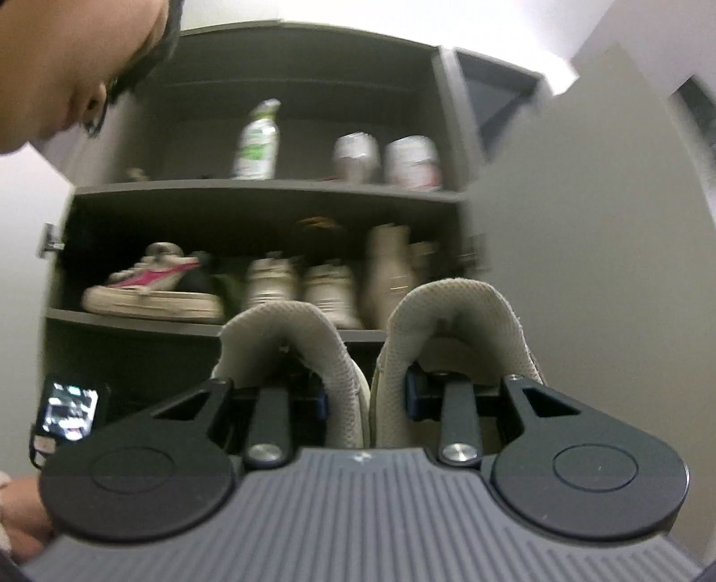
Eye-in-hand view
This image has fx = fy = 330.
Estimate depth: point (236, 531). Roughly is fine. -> Approx. 0.04 meters
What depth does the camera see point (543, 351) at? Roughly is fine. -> Approx. 0.34 meters
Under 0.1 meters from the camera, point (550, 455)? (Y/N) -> Y
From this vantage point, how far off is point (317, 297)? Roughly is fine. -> Approx. 0.50 meters
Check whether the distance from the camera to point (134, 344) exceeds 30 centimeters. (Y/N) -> Y
